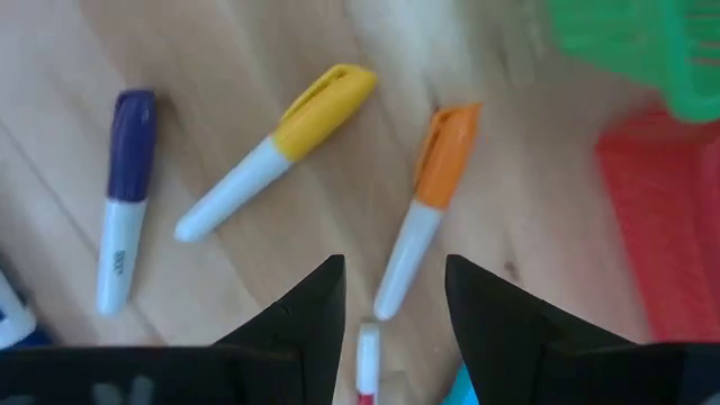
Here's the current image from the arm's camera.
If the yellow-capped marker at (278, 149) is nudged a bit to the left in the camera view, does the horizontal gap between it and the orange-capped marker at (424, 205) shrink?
no
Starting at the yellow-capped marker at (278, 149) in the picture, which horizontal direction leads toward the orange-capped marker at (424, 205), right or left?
right
